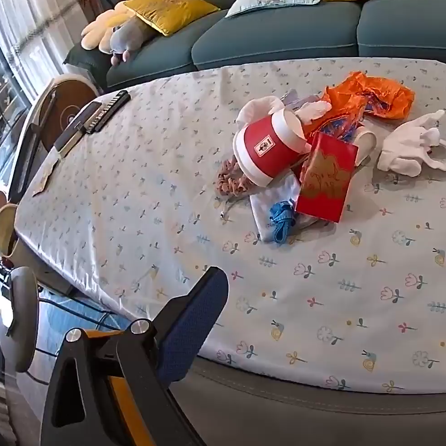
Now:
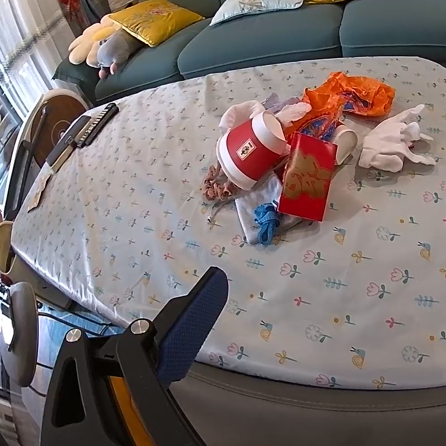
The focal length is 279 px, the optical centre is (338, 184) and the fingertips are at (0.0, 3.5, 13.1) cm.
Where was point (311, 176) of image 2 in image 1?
[330, 176]
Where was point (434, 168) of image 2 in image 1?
out of view
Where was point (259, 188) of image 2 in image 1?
[275, 185]
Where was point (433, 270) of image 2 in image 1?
out of view
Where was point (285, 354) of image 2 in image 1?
[296, 355]
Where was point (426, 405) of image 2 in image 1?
[434, 410]
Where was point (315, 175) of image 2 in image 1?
[334, 176]
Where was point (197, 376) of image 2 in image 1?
[204, 373]
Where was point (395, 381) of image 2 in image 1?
[404, 385]
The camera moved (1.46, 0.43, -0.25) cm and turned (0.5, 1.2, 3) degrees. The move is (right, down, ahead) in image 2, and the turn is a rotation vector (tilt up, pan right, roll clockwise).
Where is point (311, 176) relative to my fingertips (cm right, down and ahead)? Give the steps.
In image 1: (330, 176)
Lens distortion: small
With the camera's turn undone = (330, 176) rotated by (-0.5, -1.2, -3) degrees = (324, 179)
Parallax in x = 324 - 311 = 13 px
Pixels from centre = 324 - 338 = -14 px
Depth = (focal length × move right - pixels from centre × move ahead) / parallax = (279 × 1.46 - (-14) × (-0.25)) / 13 = (407.34 - 3.5) / 13 = 403.84 / 13 = 31.1 cm
Right of the camera = (x - centre x) × depth / focal length = (311 - 338) × 31.1 / 279 = -3.0 cm
Down from the camera = (y - centre y) × depth / focal length = (176 - 184) × 31.1 / 279 = -0.9 cm
From the fingertips = (right, down, depth) - fingertips = (-3.0, -0.9, 31.1) - (0.0, 3.5, 13.1) = (-3.0, -4.4, 18.0) cm
Would closing now pinch that exact spot? no
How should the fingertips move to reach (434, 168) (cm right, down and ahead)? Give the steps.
In image 1: out of view, so can't triangulate
Depth ≈ 36.0 cm
Right of the camera ≈ 13.0 cm
Down from the camera ≈ -2.2 cm
From the fingertips = (right, down, depth) - fingertips = (13.0, -2.2, 36.0) - (0.0, 3.5, 13.1) = (13.0, -5.7, 22.9) cm
Would closing now pinch that exact spot? no
